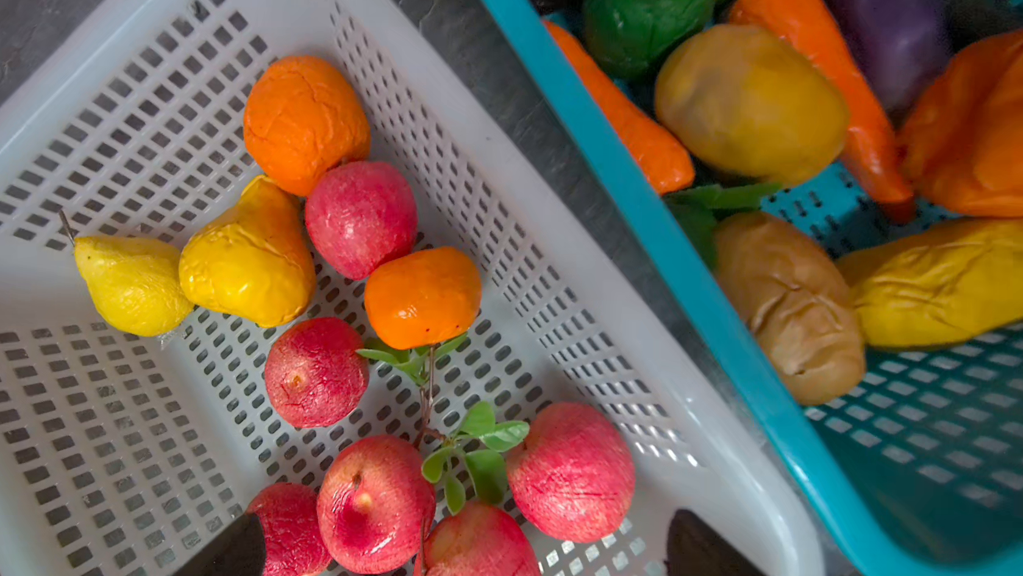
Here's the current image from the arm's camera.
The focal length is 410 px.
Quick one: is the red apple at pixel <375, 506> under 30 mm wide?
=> No.
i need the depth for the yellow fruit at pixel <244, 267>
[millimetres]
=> 207
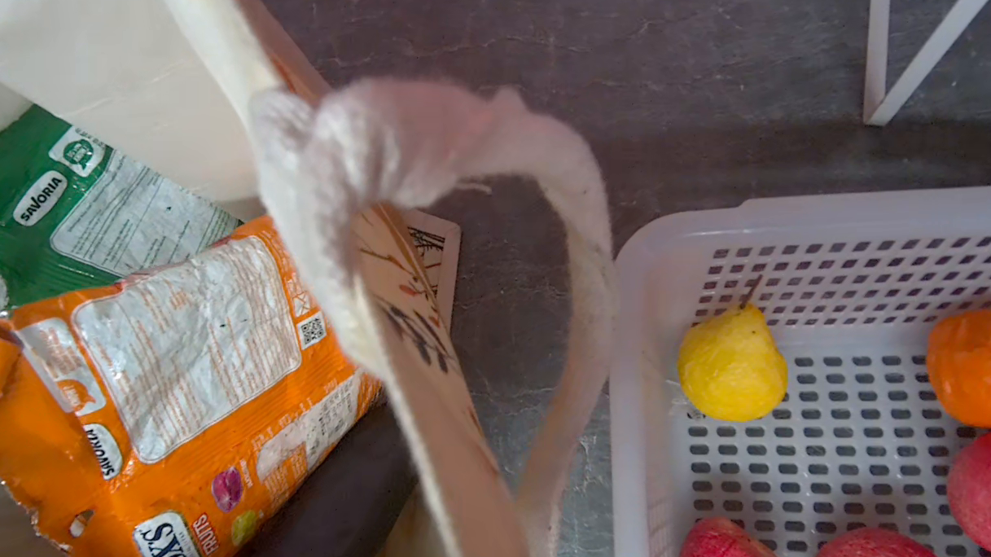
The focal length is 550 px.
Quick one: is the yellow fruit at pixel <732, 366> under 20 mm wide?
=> No.
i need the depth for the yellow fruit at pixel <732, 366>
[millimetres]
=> 276
